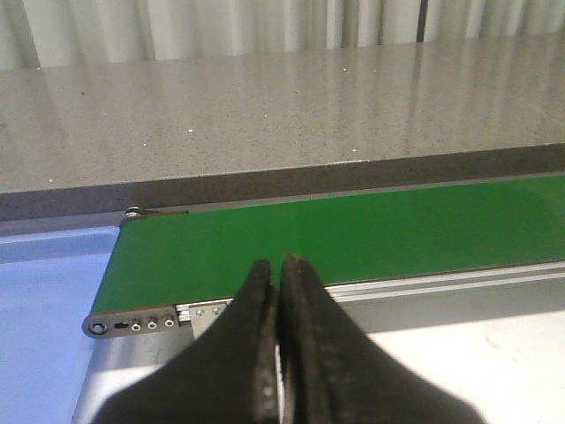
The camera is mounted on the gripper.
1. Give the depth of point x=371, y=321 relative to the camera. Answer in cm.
Roughly 45 centimeters.
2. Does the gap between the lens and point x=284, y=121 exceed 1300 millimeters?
No.
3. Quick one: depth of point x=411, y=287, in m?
Roughly 0.40 meters.
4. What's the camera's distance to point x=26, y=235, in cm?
Roughly 56 centimeters.
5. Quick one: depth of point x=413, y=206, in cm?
Roughly 50 centimeters.
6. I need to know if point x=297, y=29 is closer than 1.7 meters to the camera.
Yes.
